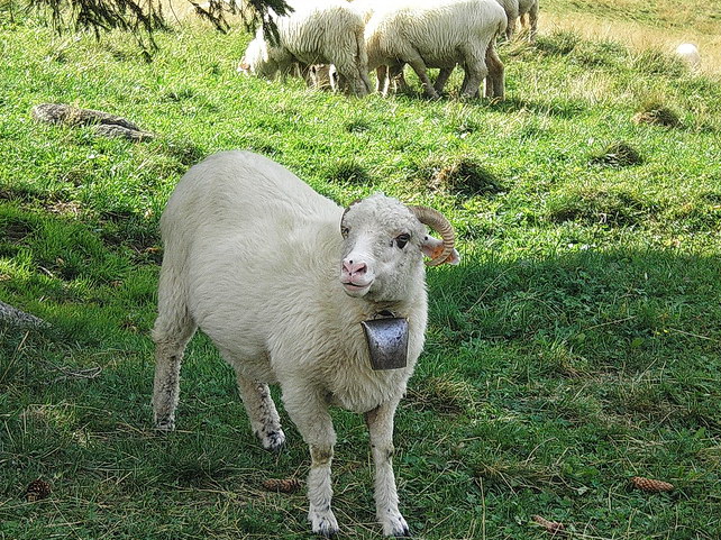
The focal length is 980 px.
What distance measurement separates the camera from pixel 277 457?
211 inches

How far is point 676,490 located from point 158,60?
35.9 feet

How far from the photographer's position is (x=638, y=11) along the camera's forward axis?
2626 cm

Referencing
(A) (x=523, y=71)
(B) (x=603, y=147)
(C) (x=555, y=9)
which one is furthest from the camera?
(C) (x=555, y=9)

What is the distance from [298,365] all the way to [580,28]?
54.1ft

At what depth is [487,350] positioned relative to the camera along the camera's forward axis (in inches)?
265

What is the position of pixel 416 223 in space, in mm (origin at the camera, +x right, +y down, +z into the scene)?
(250, -207, 4419)

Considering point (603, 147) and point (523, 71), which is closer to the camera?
point (603, 147)

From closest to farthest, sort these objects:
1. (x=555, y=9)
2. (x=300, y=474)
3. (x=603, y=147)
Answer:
1. (x=300, y=474)
2. (x=603, y=147)
3. (x=555, y=9)

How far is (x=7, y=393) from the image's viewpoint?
5473 mm

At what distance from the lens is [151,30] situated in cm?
750

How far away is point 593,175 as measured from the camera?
10.3 metres

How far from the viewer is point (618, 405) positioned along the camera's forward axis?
605cm

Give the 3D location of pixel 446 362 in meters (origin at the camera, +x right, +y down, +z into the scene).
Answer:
(0.57, 0.62, 6.53)

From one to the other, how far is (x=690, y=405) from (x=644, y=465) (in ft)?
2.49

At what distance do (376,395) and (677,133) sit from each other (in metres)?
9.38

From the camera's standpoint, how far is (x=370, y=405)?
184 inches

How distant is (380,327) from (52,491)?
179 cm

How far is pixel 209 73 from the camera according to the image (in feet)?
46.4

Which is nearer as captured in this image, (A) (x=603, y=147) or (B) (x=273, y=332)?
(B) (x=273, y=332)

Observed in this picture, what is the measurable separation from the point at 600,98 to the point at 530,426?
9791mm

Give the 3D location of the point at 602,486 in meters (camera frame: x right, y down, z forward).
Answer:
(1.28, 1.14, 5.15)

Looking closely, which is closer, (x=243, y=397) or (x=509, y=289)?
(x=243, y=397)
